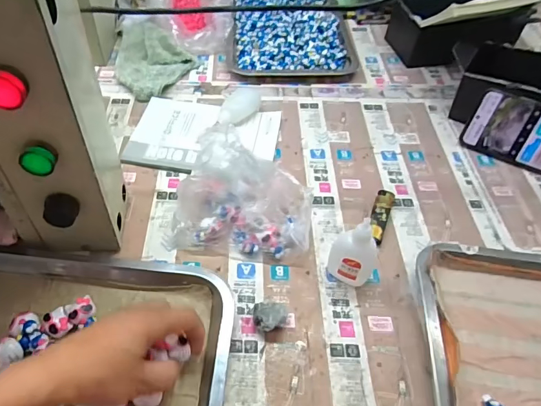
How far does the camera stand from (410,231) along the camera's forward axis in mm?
506

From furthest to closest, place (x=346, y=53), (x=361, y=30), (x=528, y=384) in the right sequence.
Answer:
(x=361, y=30) > (x=346, y=53) > (x=528, y=384)

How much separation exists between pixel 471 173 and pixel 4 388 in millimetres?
557

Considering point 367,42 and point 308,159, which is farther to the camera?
point 367,42

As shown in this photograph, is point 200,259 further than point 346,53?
No

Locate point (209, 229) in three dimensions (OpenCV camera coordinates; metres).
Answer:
(-0.067, 0.029, 0.451)

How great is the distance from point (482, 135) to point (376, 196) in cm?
17.6

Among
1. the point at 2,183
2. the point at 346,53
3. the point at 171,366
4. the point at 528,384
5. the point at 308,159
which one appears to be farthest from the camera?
the point at 346,53

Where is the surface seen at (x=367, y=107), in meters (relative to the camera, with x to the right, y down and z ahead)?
(0.142, -0.141, 0.651)

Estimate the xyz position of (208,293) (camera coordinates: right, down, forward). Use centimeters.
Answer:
(-6.2, 9.1, 40.9)

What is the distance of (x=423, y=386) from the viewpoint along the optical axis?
382mm

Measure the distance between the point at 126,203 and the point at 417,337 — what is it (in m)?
0.348

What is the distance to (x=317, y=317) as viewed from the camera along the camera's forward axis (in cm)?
42.1

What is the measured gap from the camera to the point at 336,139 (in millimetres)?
600

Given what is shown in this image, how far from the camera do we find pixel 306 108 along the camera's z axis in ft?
2.105

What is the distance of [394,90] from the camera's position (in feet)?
2.233

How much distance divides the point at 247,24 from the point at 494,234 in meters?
0.530

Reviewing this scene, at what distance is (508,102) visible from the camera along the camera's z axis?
0.572 meters

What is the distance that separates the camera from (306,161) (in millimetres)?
569

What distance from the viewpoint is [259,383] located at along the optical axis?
37.0 cm

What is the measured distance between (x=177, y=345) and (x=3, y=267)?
0.219 meters

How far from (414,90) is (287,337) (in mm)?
457

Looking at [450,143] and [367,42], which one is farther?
[367,42]
